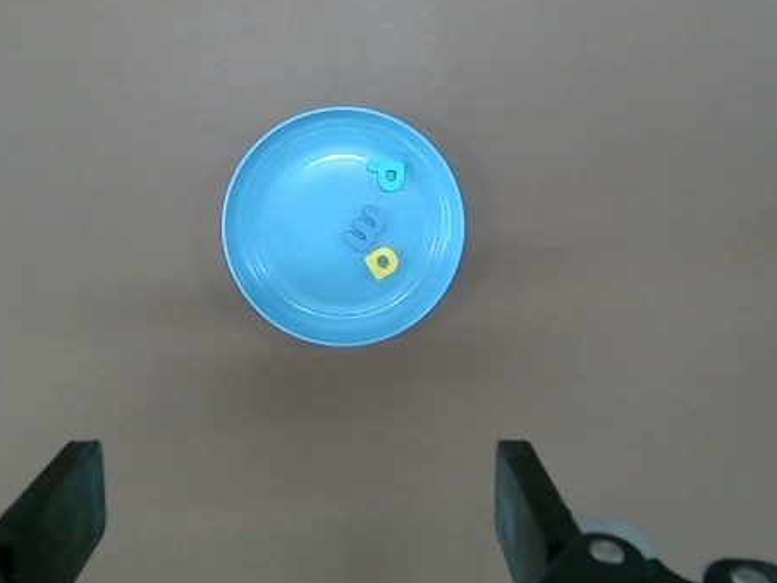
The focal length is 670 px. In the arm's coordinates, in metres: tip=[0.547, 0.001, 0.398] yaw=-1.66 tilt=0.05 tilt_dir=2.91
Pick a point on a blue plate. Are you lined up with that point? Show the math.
Blue plate: pixel (344, 212)
Spot straight below the gripper: (335, 210)
Gap right in the image ≈ 0.007 m
Gap up in the image ≈ -0.002 m
Image right, in the arm's axes = (cos(yaw), sin(yaw)) = (cos(-1.66), sin(-1.66)) = (-0.089, -0.996)
Image up, in the arm's axes = (-sin(yaw), cos(yaw)) = (0.996, -0.089)
Move = gap right × image right + gap up × image up = 0.007 × (-0.089, -0.996) + (-0.002) × (0.996, -0.089) = (-0.003, -0.007) m
Target = tip + move = (0.547, 0.001) + (-0.003, -0.007) = (0.544, -0.006) m
Distance to move = √((-0.003)² + (-0.007)²) = 0.008 m
Lined up (within 0.02 m)? 0.008 < 0.02, so yes
